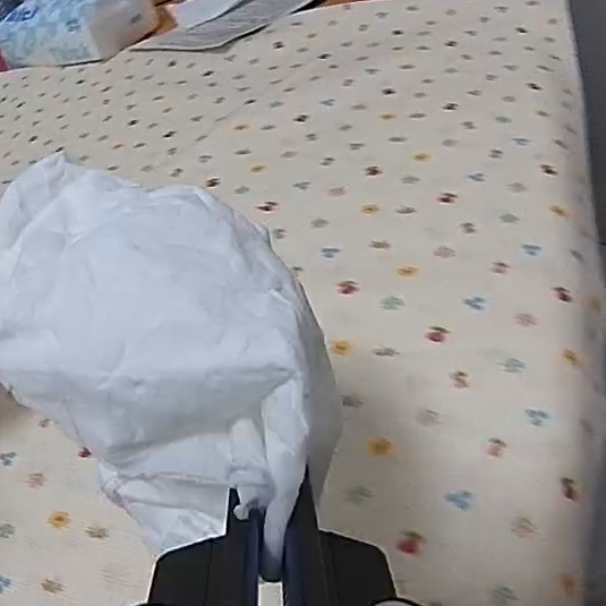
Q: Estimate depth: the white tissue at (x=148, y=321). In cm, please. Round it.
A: 11 centimetres
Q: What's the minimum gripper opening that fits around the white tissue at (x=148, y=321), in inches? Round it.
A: 2 inches
